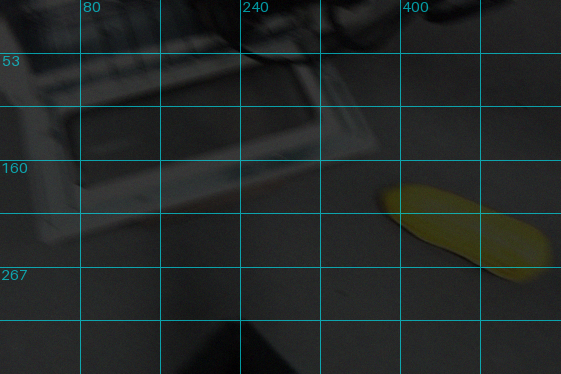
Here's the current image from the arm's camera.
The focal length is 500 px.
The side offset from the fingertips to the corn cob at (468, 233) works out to 19 centimeters to the right.
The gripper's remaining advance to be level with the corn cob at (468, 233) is 28 centimeters.
